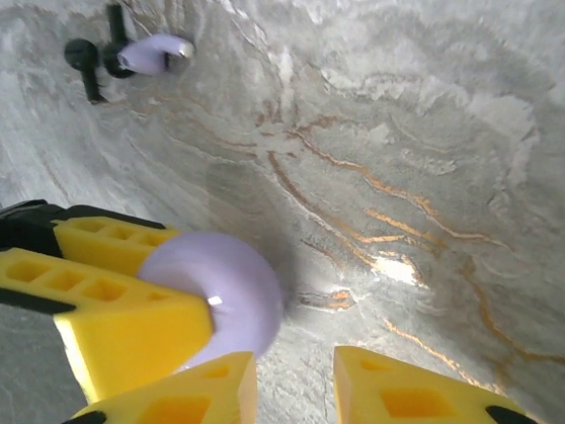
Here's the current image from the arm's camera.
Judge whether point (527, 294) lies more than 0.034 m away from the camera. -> Yes.
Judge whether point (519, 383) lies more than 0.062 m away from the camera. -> Yes.
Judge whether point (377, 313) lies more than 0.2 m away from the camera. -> No.
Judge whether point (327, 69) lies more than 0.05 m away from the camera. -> Yes.
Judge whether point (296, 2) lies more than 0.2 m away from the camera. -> No.
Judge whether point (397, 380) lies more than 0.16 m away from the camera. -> No.
